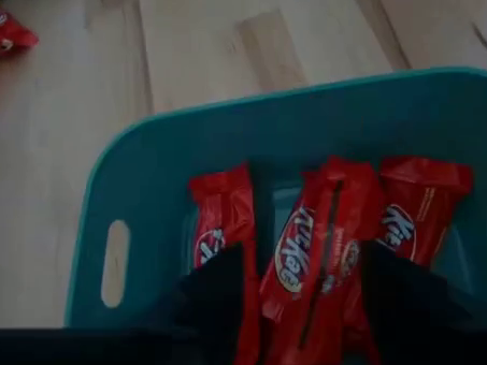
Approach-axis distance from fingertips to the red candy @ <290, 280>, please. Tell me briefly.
The approach-axis offset between the TCP and the red candy @ <290, 280> is 24 mm.
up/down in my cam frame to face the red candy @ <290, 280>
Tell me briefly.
Pointing the TCP at the red candy @ <290, 280> means moving it in the image down.
